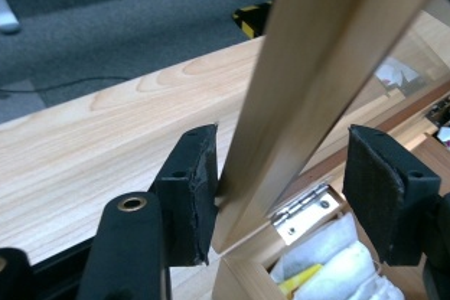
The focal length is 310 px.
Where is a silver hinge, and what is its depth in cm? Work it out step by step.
Location: (296, 218)
Edges: (296, 199), (314, 224)
Span in pixels = √((314 − 296)² + (224 − 199)²) = 31 px
True span ≈ 1.5 cm
Depth = focal length × true span / span in pixels = 310 × 1.5 / 31 = 15.0 cm
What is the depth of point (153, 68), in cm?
124.1
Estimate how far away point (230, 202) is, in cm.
9.8
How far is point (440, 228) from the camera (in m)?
0.072
